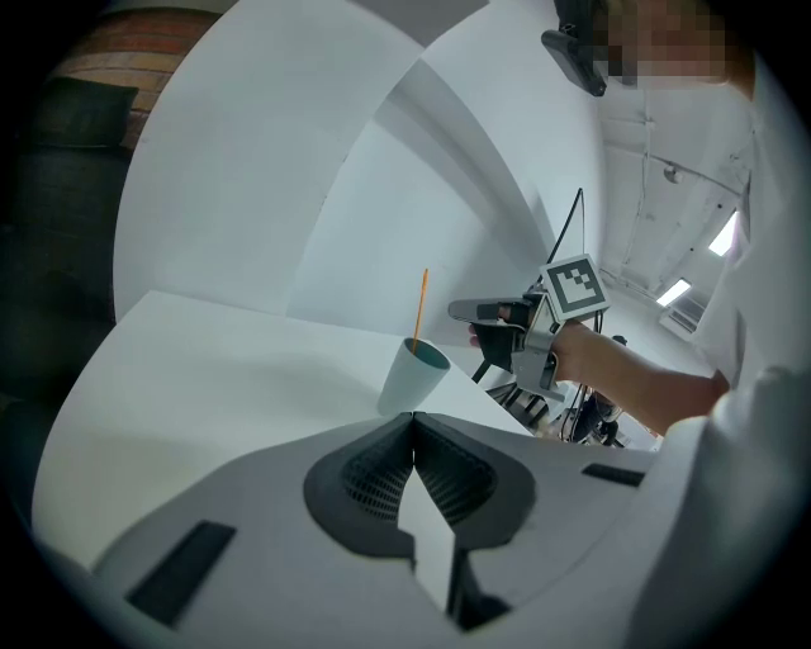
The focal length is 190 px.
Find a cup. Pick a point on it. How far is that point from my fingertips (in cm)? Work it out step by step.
Where the fingertips would meet: pixel (420, 410), depth ≈ 11.0 cm
Cup: pixel (415, 375), depth ≈ 25.0 cm
Ahead = object depth - fingertip depth = 25.0 - 11.0 = 14.0 cm
Right of the fingertips ≈ 0.2 cm
Down from the fingertips ≈ 1.8 cm
Straight-line distance = √(ahead² + right² + down²) = √(14.0² + 0.2² + 1.8²) = 14.1 cm
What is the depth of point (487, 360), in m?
0.267
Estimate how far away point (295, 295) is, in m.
0.544
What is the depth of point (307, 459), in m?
0.054
